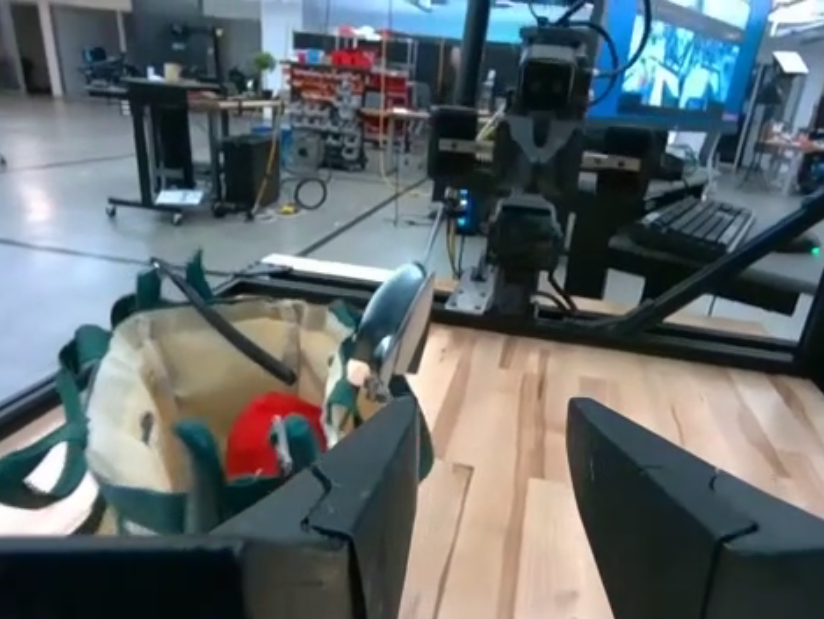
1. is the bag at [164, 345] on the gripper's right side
Nope.
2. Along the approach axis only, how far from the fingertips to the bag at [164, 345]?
22.2 centimetres.
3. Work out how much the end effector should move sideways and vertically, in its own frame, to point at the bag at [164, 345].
18.1 centimetres left; 7.6 centimetres down.
